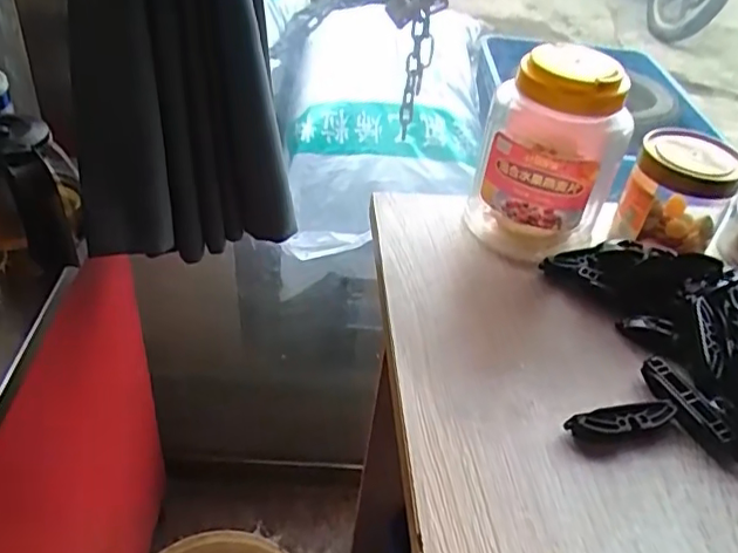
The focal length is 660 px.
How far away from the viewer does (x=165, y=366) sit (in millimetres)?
1307

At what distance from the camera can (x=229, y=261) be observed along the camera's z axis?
1.095 meters

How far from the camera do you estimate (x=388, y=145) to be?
3.924 feet

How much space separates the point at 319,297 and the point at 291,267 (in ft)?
0.336

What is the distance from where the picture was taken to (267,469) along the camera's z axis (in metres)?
1.198

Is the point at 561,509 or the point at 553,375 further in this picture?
the point at 553,375

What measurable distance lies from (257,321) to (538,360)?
2.659ft

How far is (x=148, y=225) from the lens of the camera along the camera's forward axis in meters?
0.628

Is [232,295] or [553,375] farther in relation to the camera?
[232,295]

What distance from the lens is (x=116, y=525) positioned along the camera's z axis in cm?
89.4

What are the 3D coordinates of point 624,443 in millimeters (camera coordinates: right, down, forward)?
(172, 112, 442)

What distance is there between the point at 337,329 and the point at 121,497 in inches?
19.80

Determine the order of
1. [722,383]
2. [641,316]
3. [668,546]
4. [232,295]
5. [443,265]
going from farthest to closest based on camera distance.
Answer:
[232,295]
[443,265]
[641,316]
[722,383]
[668,546]

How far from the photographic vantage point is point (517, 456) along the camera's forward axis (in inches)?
16.78

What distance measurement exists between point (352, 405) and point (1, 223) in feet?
3.030

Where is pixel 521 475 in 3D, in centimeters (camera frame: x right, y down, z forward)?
(9.6, 12.5, 41.5)

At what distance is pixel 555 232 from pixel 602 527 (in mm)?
264

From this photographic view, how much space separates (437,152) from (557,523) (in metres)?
0.931

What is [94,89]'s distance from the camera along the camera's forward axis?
71.9cm

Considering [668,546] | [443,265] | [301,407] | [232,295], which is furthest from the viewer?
[301,407]

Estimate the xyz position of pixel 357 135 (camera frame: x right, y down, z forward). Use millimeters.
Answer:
(-21, -262, 1219)

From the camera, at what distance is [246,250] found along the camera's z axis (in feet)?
3.519

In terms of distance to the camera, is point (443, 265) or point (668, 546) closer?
point (668, 546)
